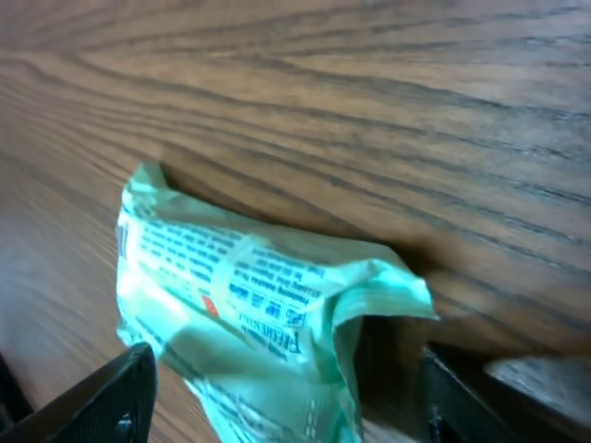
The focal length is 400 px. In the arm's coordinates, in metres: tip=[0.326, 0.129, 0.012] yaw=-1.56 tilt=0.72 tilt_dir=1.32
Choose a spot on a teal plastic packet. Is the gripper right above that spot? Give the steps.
Teal plastic packet: at (248, 293)
Spot straight below the gripper: (283, 366)
Offset right in the image ~ -0.008 m
Offset up in the image ~ 0.018 m
Image right, in the arm's axes = (cos(yaw), sin(yaw)) = (cos(-1.56), sin(-1.56)) = (0.011, -1.000)
Image up, in the arm's axes = (-sin(yaw), cos(yaw)) = (1.000, 0.011)
Move = offset right * image right + offset up * image up = -0.008 * (0.011, -1.000) + 0.018 * (1.000, 0.011) = (0.018, 0.008) m
New position = tip + move = (0.326, 0.129) + (0.018, 0.008) = (0.344, 0.137) m
Distance to move = sqrt(0.018**2 + 0.008**2) = 0.01970 m
Lined up (within 0.02 m)? 0.01970 < 0.02, so yes
